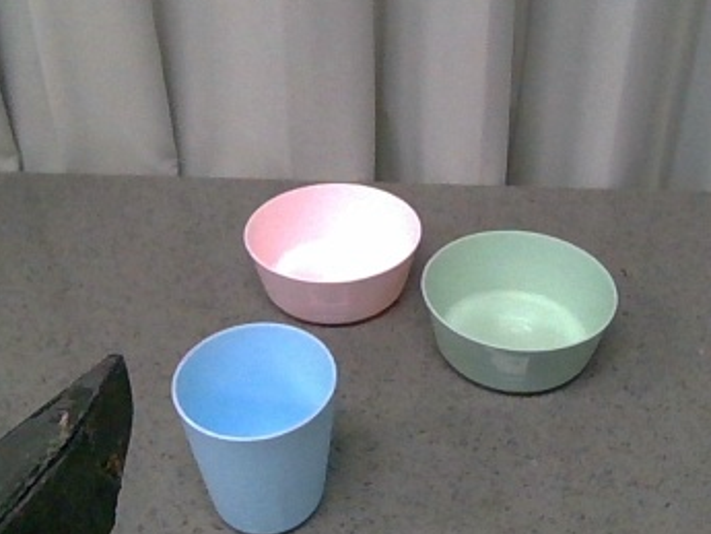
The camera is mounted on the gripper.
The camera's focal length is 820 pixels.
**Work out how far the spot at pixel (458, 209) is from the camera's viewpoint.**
67.6cm

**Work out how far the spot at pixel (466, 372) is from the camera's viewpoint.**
49.1cm

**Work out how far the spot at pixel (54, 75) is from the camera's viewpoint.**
65.9cm

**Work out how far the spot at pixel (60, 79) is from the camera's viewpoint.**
66.2cm

